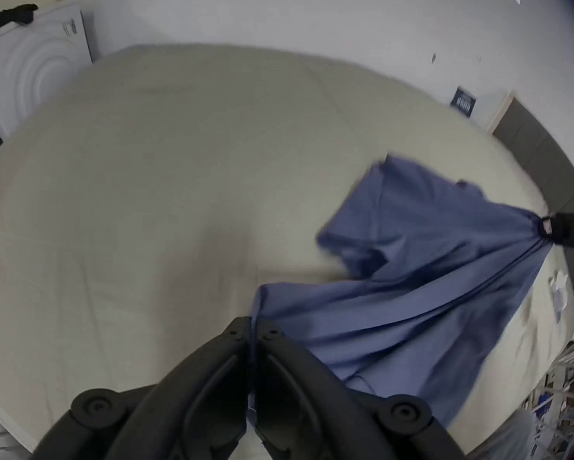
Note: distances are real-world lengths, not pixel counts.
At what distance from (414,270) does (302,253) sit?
12.0cm

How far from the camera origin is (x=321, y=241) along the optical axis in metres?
0.22

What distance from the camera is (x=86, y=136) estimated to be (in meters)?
0.23

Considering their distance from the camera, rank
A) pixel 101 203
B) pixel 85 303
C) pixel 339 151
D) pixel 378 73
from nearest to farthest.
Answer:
1. pixel 85 303
2. pixel 101 203
3. pixel 339 151
4. pixel 378 73

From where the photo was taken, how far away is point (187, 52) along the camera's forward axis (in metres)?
0.49

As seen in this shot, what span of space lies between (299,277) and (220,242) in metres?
0.08

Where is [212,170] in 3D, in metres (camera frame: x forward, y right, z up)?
(0.235, -0.083, 0.069)

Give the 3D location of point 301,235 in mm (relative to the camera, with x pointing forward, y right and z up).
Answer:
(217, 14, -6)

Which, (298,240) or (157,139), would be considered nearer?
(298,240)

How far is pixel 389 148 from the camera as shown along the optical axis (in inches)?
13.58

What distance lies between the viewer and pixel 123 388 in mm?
110

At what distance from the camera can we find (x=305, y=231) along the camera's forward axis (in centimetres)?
22.0

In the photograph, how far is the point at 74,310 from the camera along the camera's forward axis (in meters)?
0.12

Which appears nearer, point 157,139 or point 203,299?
point 203,299

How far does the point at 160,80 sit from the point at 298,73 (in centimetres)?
33.3

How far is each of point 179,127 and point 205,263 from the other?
0.696 ft

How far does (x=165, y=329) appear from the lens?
0.476ft

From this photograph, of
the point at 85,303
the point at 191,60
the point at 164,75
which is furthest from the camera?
the point at 191,60

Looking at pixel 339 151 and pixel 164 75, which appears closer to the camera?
pixel 339 151

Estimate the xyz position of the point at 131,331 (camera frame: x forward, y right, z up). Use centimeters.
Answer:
(13.6, -12.4, -8.4)

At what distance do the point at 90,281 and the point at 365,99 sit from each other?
23.97 inches

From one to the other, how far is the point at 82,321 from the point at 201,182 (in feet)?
0.62

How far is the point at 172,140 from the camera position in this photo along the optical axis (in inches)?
9.82
